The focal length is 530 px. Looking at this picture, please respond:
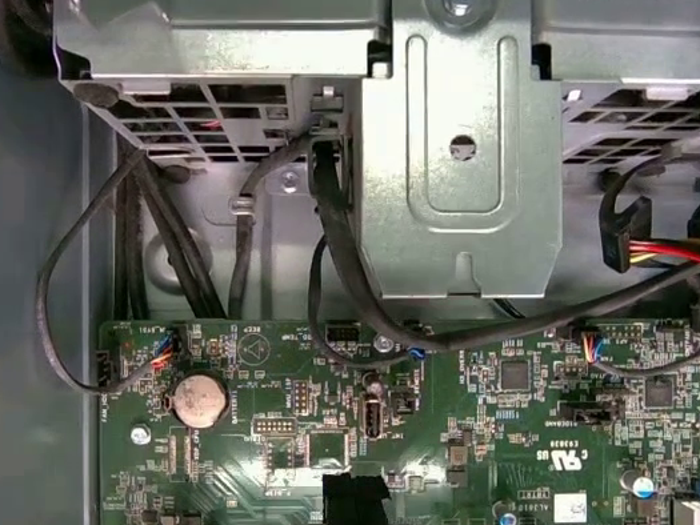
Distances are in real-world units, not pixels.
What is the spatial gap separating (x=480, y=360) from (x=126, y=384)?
0.441 ft

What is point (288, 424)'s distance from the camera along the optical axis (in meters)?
0.201

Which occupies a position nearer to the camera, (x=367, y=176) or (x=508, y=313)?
(x=367, y=176)

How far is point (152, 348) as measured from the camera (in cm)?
19.9

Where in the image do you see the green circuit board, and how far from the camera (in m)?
(496, 419), 0.208 m

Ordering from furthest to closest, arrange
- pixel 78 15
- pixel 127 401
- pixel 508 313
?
pixel 508 313, pixel 127 401, pixel 78 15

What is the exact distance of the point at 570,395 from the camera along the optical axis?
210 millimetres

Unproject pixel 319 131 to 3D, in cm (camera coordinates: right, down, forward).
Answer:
(-1.0, -4.0, 16.4)

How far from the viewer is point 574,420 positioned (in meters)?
0.206

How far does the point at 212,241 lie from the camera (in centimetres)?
22.1

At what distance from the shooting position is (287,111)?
15.3 cm

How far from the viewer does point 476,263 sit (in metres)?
0.127

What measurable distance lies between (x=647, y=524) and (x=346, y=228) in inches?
7.11

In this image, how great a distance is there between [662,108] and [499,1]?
6.1 cm

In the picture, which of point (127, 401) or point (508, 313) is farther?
point (508, 313)

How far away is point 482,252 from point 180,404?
12.8 cm

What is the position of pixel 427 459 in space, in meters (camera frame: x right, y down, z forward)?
(0.030, 0.077, 0.205)

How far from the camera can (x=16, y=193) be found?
0.487 feet
